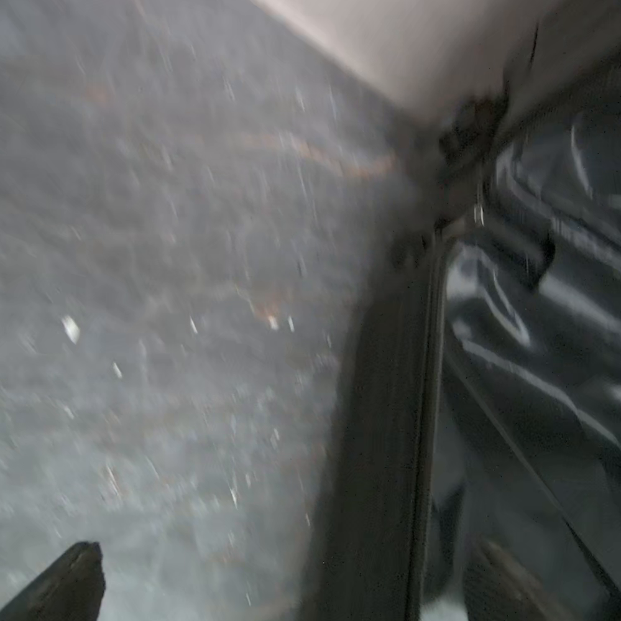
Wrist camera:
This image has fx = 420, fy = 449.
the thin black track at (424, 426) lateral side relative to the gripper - Right.
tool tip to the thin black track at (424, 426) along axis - 11.6cm.
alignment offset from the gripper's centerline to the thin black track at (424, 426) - Right by 7.5cm; down by 5.2cm.
